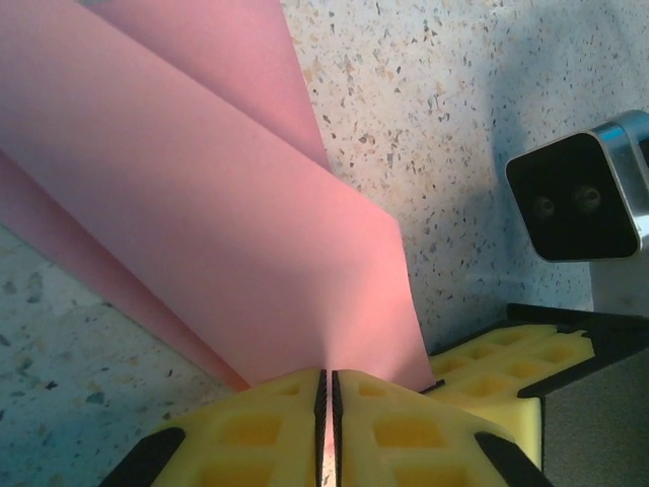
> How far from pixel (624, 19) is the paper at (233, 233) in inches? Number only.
11.3
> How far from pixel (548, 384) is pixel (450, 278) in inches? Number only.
2.2
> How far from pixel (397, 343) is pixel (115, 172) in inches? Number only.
3.4
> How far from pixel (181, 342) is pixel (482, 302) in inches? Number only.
4.7
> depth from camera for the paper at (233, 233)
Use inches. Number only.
3.4
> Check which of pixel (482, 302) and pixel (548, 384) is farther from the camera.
pixel (482, 302)
